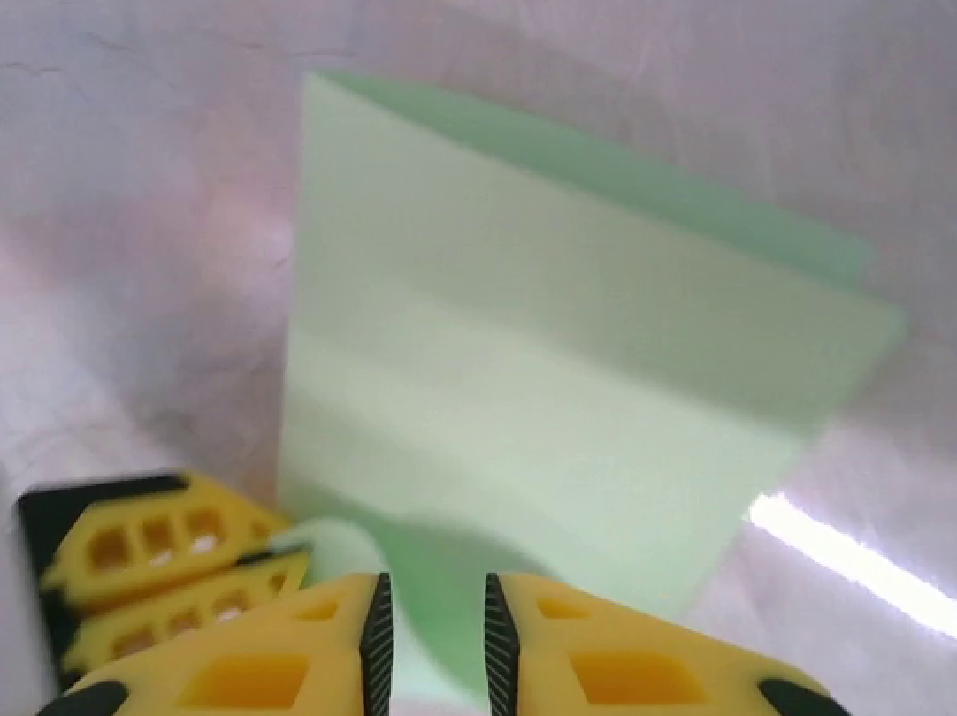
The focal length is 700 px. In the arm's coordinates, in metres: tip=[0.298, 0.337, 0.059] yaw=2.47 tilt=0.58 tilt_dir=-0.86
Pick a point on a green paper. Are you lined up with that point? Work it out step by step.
Green paper: at (547, 379)
Spot straight below the gripper: (582, 447)
Error right in the image ≈ -0.008 m
Error up in the image ≈ 0.013 m
Image right, in the arm's axes = (cos(yaw), sin(yaw)) = (cos(2.47), sin(2.47)) = (-0.783, 0.622)
Image up, in the arm's axes = (-sin(yaw), cos(yaw)) = (-0.622, -0.783)
Move = error right × image right + error up × image up = -0.008 × (-0.783, 0.622) + 0.013 × (-0.622, -0.783) = (-0.002, -0.015) m
New position = tip + move = (0.298, 0.337) + (-0.002, -0.015) = (0.296, 0.322) m
Distance to move = √((-0.002)² + (-0.015)²) = 0.015 m
Lined up (within 0.02 m)? 0.015 < 0.02, so yes
